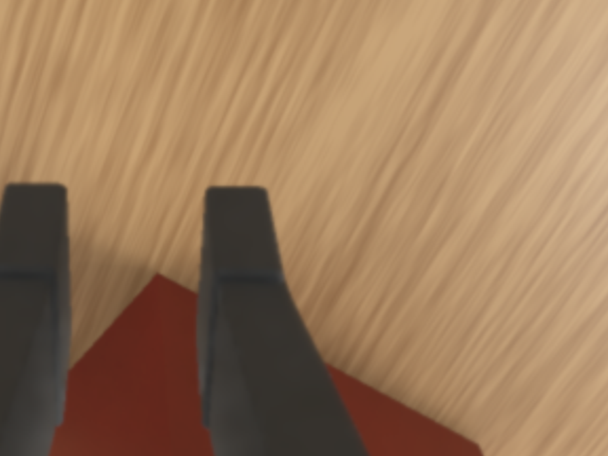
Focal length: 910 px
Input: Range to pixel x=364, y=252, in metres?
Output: The camera is 0.169 metres from pixel x=364, y=252.
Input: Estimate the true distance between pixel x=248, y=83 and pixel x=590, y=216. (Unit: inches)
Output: Somewhere around 2.7 inches.
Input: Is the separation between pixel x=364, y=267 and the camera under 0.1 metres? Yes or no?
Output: no
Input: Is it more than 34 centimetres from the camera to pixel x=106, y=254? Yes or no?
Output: no
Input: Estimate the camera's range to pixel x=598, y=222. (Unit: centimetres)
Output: I'd say 17.4 centimetres.
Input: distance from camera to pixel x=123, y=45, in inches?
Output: Depth: 5.3 inches.
